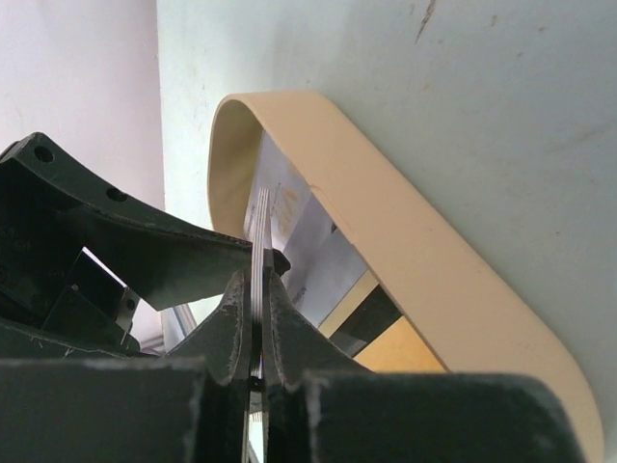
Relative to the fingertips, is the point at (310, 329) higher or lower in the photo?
lower
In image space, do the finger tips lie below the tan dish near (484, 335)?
no
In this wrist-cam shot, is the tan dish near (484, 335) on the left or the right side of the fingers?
right
